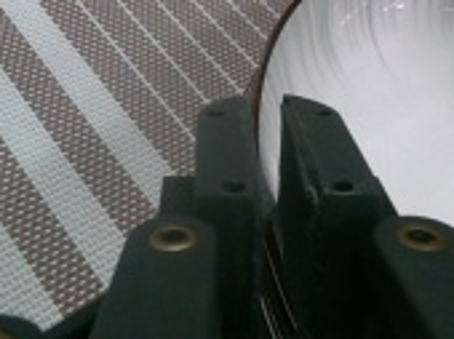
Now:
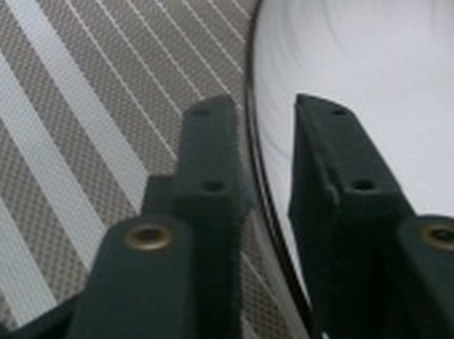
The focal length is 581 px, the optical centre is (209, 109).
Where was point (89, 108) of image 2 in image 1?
out of view
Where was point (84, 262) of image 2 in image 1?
out of view
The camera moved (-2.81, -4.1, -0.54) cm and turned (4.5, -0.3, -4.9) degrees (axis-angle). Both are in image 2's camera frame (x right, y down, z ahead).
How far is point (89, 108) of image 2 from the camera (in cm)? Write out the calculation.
Match in image 1: out of view, so can't triangulate
Depth by eye ≈ 19.9 cm
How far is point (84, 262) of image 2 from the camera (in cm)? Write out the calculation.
Match in image 1: out of view, so can't triangulate
Depth by eye ≈ 16.3 cm
